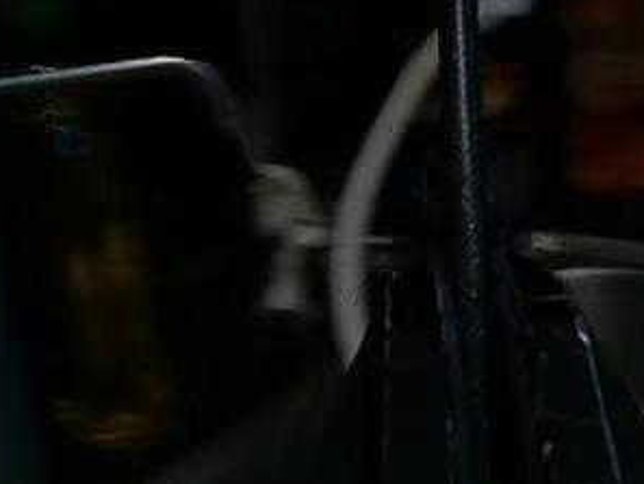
Prompt: Find the real distance, not the image one, between point <471, 200> and point <371, 354>. Roughly is fine.
Response: 3 centimetres

Prompt: I'm wondering how far the thin black chopstick @ <452, 79> is from point <588, 120>. Roughly is fine.
Response: 71 centimetres

Prompt: Please report the distance between the lens and the thin black chopstick @ <452, 79>. Roughly is fine.
Response: 11 centimetres

Prompt: Looking at this photo, is point <371, 354> or point <33, 29> farther from where the picture was taken?
Response: Point <33, 29>

Prompt: Check if point <549, 443> is closer to camera than point <588, 120>. Reply YES or NO.
Response: YES

Prompt: Point <471, 200> or point <573, 85>: which one is farther away from the camera?
Response: Point <573, 85>

Prompt: Next, the distance between point <549, 443> and point <573, 85>. Roughly is fine.
Response: 75 centimetres

